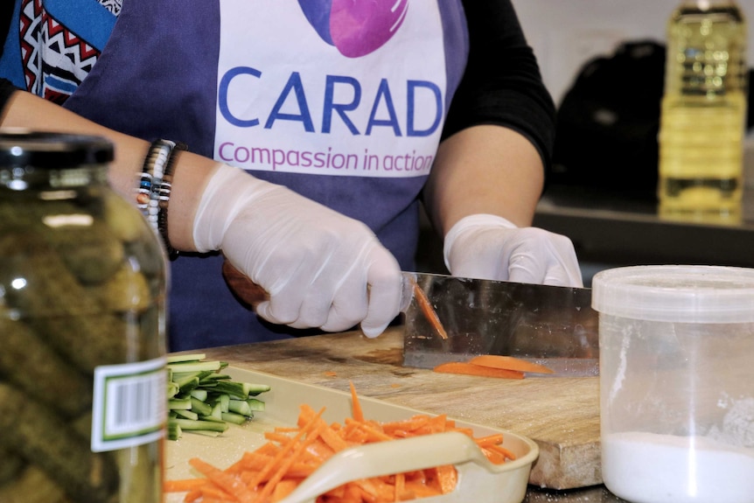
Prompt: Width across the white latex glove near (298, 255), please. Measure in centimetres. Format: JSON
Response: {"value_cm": 9.3}

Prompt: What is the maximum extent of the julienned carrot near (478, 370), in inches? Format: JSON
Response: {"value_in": 2.6}

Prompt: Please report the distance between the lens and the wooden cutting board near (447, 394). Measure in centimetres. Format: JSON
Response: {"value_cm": 100.6}

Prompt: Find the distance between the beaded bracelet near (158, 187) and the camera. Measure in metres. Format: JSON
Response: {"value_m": 1.041}

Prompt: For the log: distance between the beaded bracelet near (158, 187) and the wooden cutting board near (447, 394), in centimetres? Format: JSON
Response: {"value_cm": 25.4}

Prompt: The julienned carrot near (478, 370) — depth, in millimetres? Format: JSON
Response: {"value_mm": 1068}

